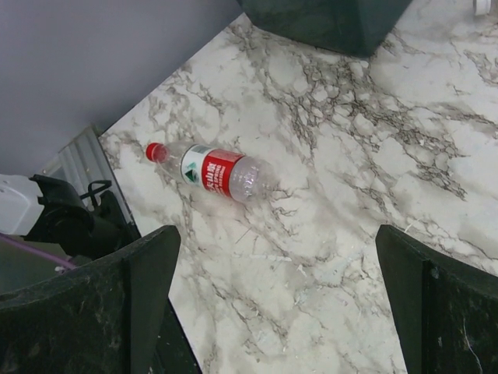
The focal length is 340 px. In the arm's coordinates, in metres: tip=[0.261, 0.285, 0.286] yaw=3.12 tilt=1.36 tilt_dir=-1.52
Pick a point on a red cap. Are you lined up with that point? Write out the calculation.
Red cap: pixel (156, 151)
Spot straight below the gripper: (367, 307)
Offset right in the picture ≈ -0.293 m
Offset up in the picture ≈ 0.246 m
Picture right, in the arm's axes = (cos(yaw), sin(yaw)) = (cos(3.12), sin(3.12)) = (-1.000, 0.022)
Picture up, in the arm's axes = (-sin(yaw), cos(yaw)) = (-0.022, -1.000)
Move = offset right × picture right + offset up × picture up = -0.293 × (-1.000, 0.022) + 0.246 × (-0.022, -1.000) = (0.288, -0.252) m
Goal = tip + move = (0.261, 0.285) + (0.288, -0.252) = (0.549, 0.033) m
Length of the move = √(0.288² + (-0.252)²) = 0.383 m
Lined up (within 0.02 m)? 0.383 ≥ 0.02, so no
